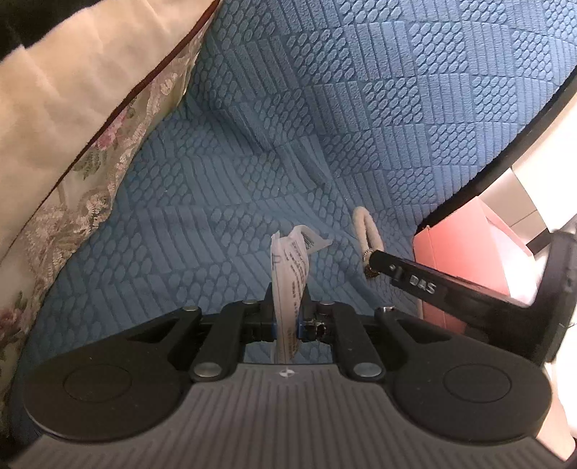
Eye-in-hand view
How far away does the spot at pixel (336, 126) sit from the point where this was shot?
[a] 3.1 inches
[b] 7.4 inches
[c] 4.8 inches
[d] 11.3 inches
d

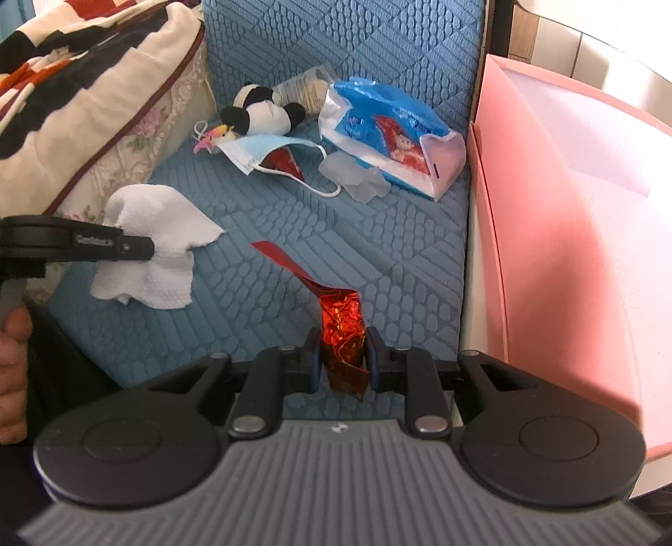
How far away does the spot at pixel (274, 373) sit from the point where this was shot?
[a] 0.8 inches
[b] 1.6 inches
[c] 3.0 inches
c

